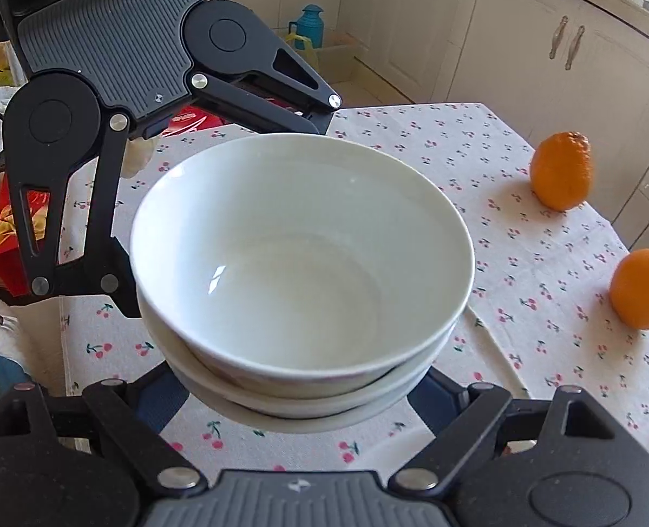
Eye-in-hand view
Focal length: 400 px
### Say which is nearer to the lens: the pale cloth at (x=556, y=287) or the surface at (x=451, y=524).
Should be the surface at (x=451, y=524).

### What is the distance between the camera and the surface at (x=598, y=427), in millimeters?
67mm.

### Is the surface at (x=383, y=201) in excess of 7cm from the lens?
Yes

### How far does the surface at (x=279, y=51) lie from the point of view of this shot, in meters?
Roughly 0.173m from the viewpoint.

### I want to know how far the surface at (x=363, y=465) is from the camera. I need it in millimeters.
Close to 226mm.

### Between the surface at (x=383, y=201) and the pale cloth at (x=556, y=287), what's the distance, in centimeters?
They're about 29.2cm apart.

